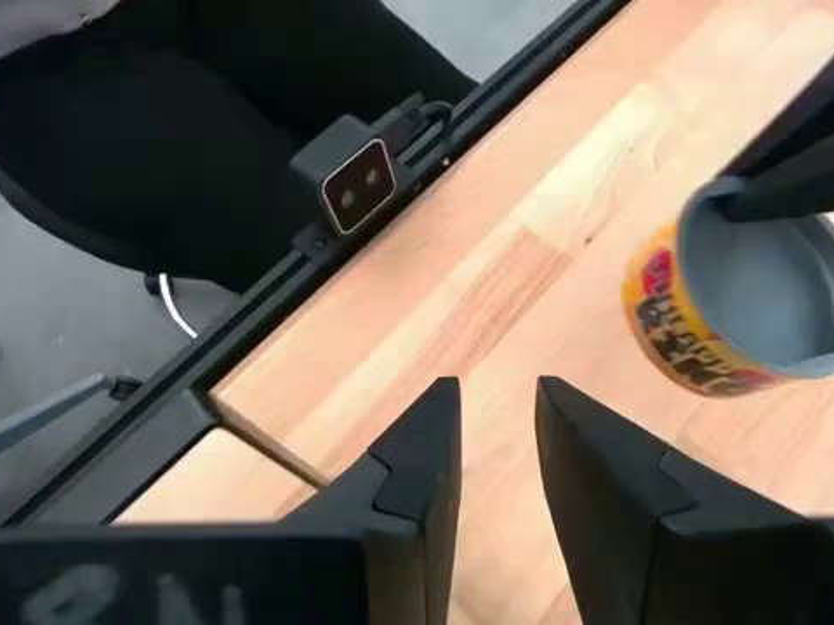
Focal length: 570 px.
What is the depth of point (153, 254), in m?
0.575
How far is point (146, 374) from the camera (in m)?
1.151
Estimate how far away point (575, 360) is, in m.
0.284
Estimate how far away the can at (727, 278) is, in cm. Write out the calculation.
True span ≈ 5.9 cm
Endpoints: (672, 225), (826, 375)
Span in the image = √((826 − 672)² + (375 − 225)²) = 215 px
Distance from the camera = focal length × true span / span in the image = 570 × 5.9 / 215 = 15.6 cm
